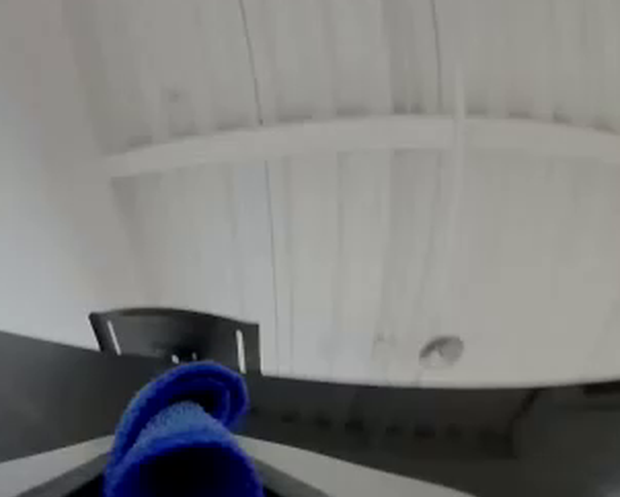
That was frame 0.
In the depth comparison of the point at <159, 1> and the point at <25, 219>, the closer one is the point at <25, 219>.
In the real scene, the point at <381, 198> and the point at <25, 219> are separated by 1.39 meters, point to point.
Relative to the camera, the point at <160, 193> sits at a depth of 1.39 meters.
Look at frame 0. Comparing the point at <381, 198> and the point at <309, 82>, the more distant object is the point at <381, 198>.
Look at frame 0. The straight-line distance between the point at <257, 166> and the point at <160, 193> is 0.50 meters.
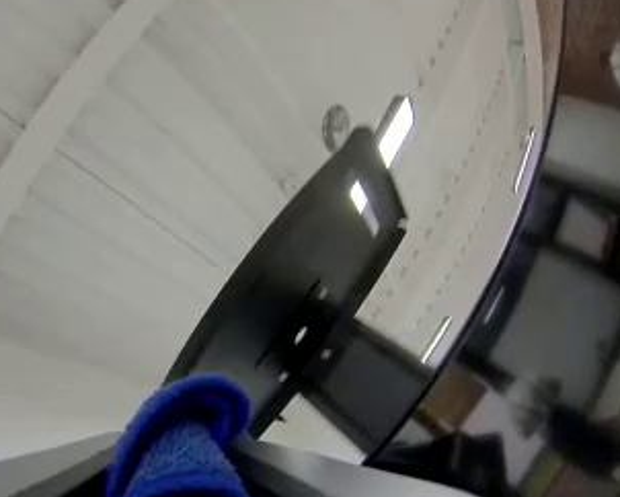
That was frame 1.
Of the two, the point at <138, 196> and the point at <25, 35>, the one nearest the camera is the point at <25, 35>.
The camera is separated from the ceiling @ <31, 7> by 0.57 meters.
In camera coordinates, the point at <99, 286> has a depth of 1.11 meters.
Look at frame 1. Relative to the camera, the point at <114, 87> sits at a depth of 0.88 meters.
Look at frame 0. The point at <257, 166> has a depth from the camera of 1.35 meters.
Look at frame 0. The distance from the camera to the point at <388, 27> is 1.14 meters.
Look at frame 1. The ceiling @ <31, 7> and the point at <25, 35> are 0.10 meters apart.
